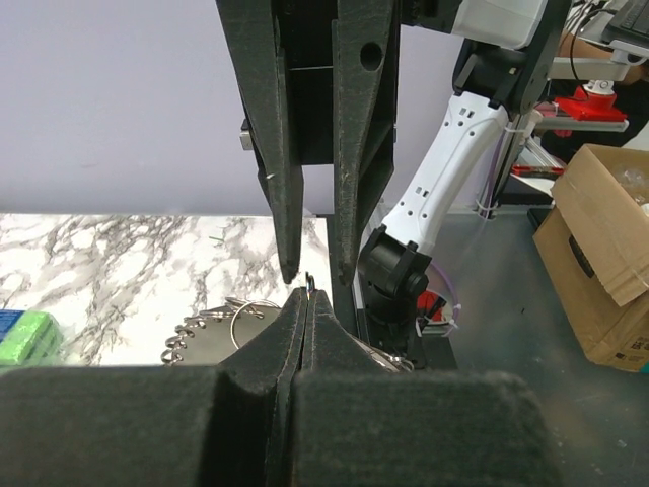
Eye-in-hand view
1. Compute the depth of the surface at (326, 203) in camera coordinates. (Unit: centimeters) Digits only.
82.5
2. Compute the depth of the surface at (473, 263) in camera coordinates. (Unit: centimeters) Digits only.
70.4
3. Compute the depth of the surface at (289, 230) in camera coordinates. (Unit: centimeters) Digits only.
14.6
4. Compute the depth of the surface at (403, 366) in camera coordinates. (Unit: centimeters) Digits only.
52.5
